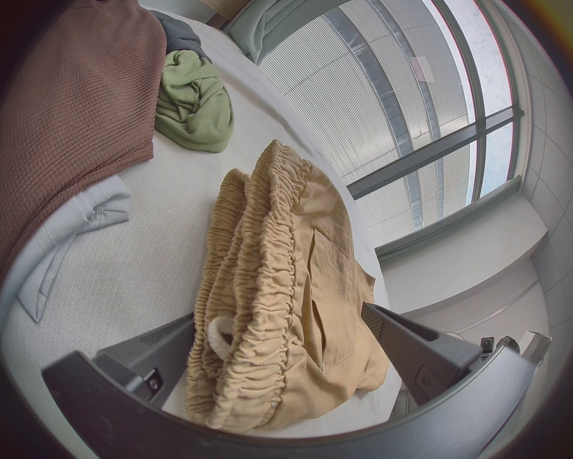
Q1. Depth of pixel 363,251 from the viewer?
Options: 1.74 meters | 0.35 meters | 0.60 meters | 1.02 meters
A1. 0.60 meters

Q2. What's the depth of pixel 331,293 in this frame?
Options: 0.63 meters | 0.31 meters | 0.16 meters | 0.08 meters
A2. 0.16 meters

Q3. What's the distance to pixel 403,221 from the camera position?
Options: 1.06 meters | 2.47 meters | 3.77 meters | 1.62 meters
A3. 1.62 meters

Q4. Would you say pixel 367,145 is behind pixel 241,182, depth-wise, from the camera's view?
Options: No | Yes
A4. Yes

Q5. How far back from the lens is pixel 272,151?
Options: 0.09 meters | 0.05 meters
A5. 0.09 meters

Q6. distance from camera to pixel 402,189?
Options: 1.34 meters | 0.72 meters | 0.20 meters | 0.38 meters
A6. 1.34 meters

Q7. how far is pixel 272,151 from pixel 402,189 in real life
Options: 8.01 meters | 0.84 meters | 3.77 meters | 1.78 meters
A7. 1.78 meters

